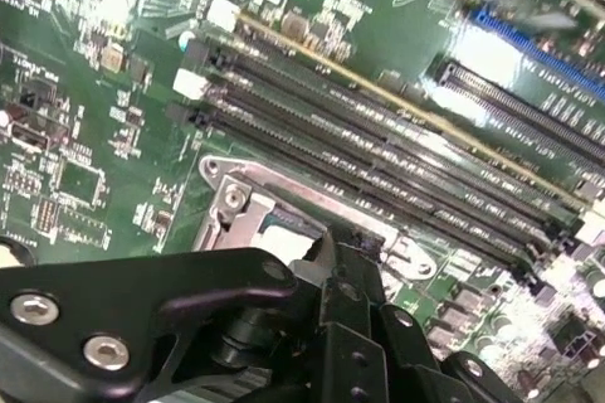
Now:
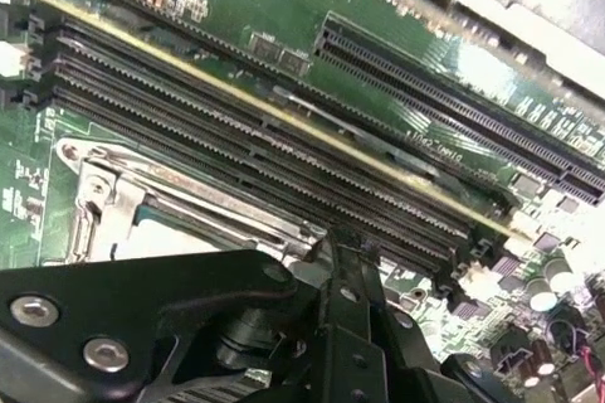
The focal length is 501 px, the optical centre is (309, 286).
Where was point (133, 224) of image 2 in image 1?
[258, 232]
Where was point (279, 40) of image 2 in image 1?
[404, 75]
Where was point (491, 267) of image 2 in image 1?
[569, 256]
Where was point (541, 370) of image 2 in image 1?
[602, 352]
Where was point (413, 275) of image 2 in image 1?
[492, 271]
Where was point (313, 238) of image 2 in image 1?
[413, 240]
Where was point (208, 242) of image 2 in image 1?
hidden
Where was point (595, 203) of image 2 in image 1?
out of view
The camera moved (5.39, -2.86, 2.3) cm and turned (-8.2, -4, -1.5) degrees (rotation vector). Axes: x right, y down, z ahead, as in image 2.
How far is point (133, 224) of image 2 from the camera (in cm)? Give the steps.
In image 1: (258, 232)
Lens distortion: small
Without the rotation = (258, 232) rotated by (8.2, 4, 1.5) degrees = (295, 157)
Disparity in x = 295 - 133 = 162 px
Pixels from centre = 295 - 309 = -14 px
Depth = (focal length * move right - pixels from centre * move ahead) / disparity = (501 * 5.39 - (-14) * 2.3) / 162 = (2700.39 - (-32.2)) / 162 = 2732.59 / 162 = 16.9 cm
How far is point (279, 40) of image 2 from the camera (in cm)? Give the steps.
In image 1: (404, 75)
Lens distortion: small
Without the rotation = (404, 75) rotated by (8.2, 4, 1.5) degrees = (457, -17)
Disparity in x = 457 - 279 = 178 px
Pixels from centre = 457 - 309 = 148 px
Depth = (focal length * move right - pixels from centre * move ahead) / disparity = (501 * 5.39 - 148 * 2.3) / 178 = (2700.39 - 340.4) / 178 = 2359.99 / 178 = 13.3 cm
